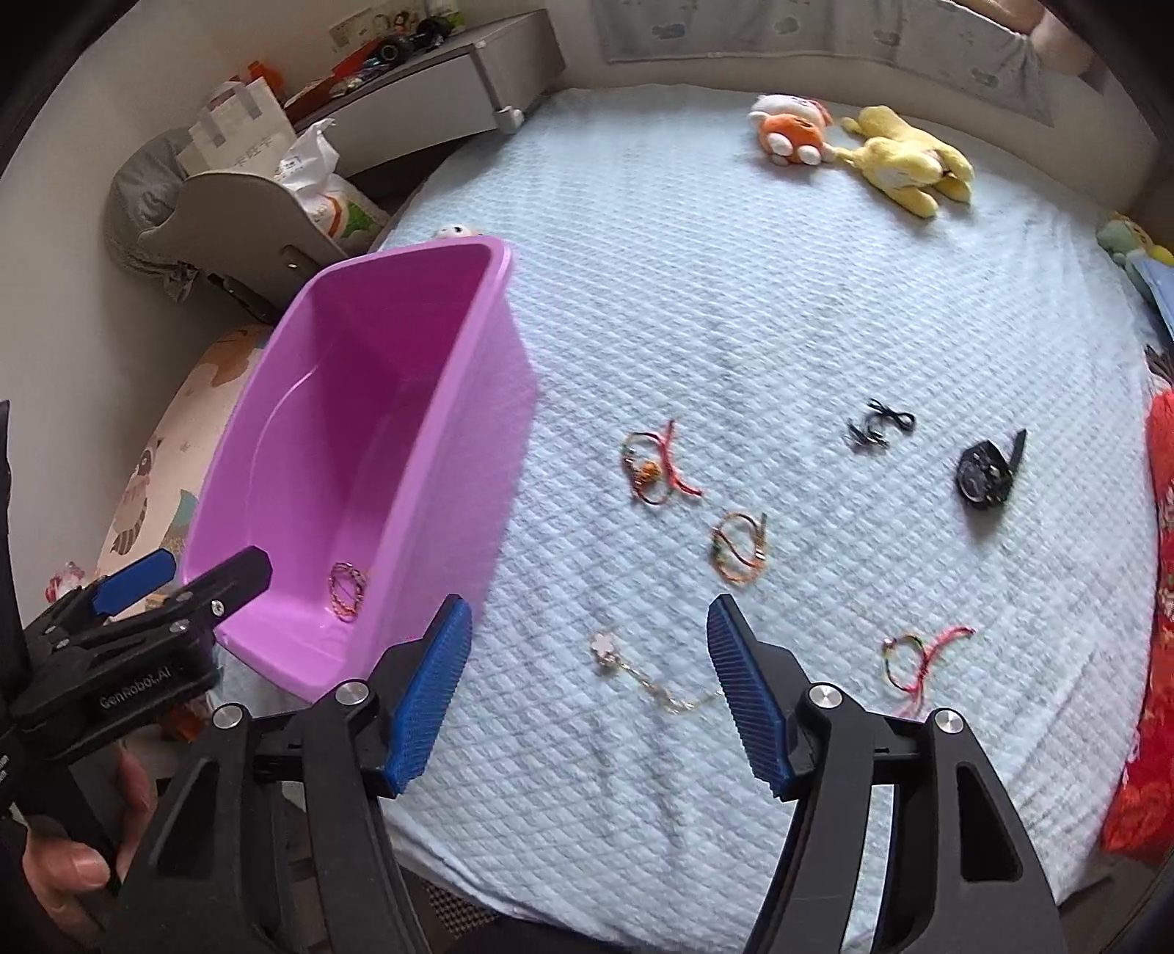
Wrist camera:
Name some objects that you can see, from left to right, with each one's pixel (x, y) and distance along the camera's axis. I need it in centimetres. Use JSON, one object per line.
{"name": "white plastic bag", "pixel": [338, 209], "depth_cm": 64.6}
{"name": "pink plastic bin", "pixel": [373, 448], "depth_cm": 49.3}
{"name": "silver chain bracelet", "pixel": [604, 649], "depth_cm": 36.7}
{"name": "black cord", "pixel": [905, 421], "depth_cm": 37.4}

